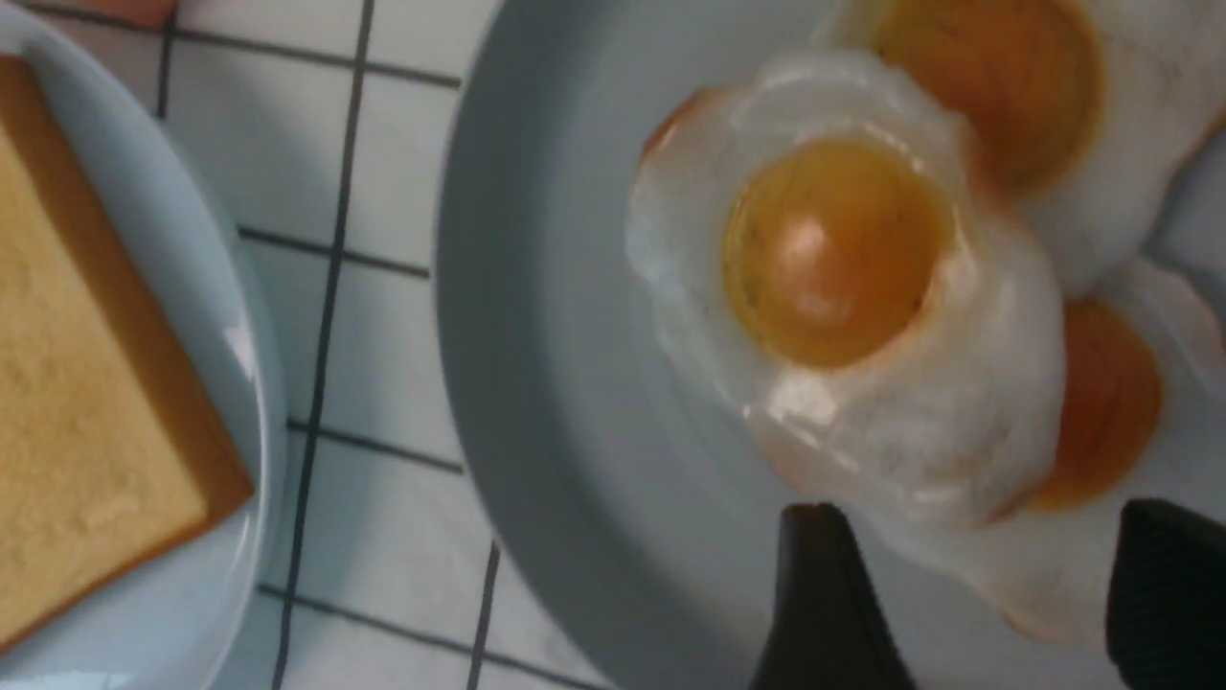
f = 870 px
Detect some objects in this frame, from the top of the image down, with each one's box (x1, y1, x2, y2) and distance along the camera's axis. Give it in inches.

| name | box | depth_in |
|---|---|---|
| fried egg | [815, 0, 1226, 298] | 6.1 |
| gray plate | [436, 0, 1226, 690] | 7.6 |
| light blue plate | [0, 3, 286, 690] | 8.6 |
| fried egg | [626, 51, 1064, 525] | 6.3 |
| bread slice | [0, 57, 254, 651] | 7.8 |
| fried egg | [870, 259, 1226, 645] | 6.3 |

